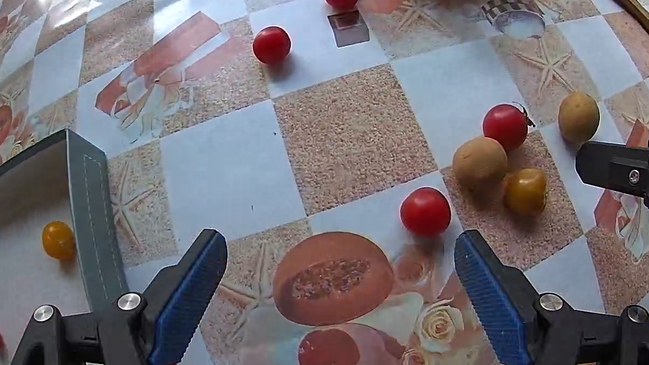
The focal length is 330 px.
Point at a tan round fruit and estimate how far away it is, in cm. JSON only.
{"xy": [480, 156], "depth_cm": 13.6}
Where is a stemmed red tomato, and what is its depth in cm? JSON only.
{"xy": [505, 127], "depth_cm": 14.2}
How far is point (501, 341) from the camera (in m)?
0.068
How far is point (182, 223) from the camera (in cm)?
14.6
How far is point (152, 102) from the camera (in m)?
0.171
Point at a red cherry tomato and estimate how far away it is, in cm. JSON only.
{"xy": [424, 211], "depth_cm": 13.2}
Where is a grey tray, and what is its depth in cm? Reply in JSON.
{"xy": [91, 201], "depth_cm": 13.2}
